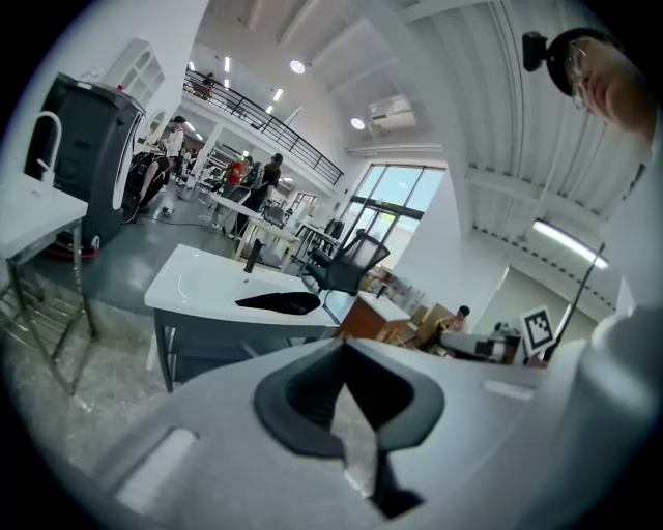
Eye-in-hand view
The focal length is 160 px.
(1) Camera distance of point (468,235)? I need it in meters. No need to be exact.
Solution: 3.3 m
(2) What's the camera depth reading for point (359,216)? I need it in meters. No need to be exact.
Solution: 6.3 m
(3) Guess how far point (346,214) is from the lens. I need it in meters. No need to be exact.
Solution: 6.8 m
